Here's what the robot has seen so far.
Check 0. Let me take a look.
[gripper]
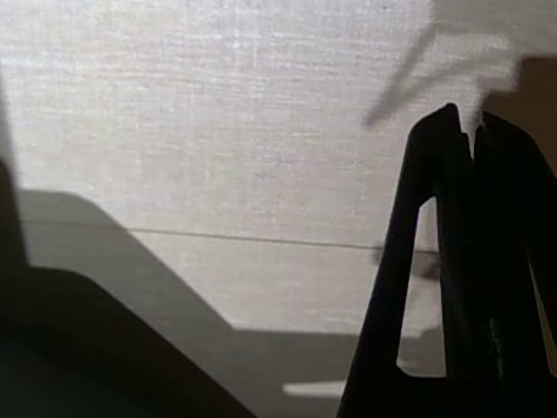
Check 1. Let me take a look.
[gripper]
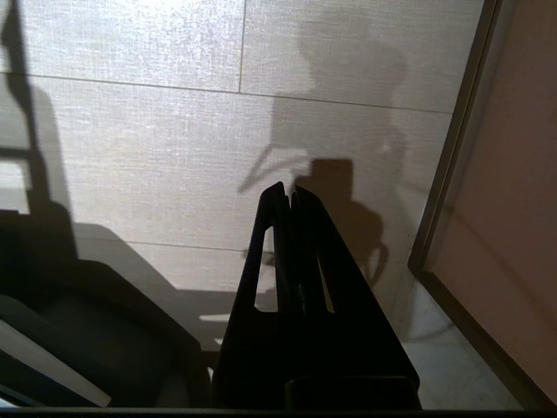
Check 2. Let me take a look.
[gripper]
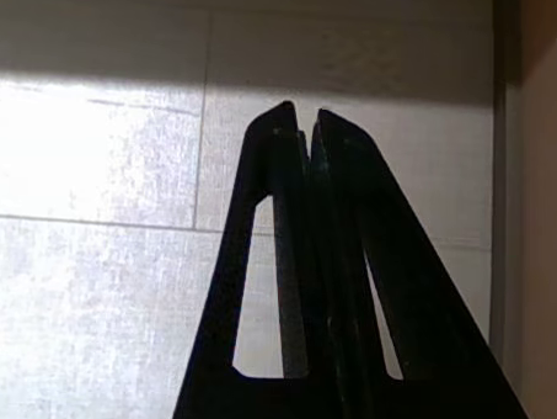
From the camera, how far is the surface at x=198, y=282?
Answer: 65.1 cm.
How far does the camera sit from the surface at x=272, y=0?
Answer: 69.1 cm.
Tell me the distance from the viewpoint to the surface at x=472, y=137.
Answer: 68.7 cm.
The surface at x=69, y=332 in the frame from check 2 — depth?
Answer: 63.3 cm.
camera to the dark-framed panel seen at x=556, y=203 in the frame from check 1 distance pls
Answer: 30.3 cm.
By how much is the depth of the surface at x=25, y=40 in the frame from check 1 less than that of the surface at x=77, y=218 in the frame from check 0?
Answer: 12.6 cm.
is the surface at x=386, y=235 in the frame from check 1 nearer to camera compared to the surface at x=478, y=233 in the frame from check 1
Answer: Nope.
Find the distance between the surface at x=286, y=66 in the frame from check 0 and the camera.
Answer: 45.1 cm.
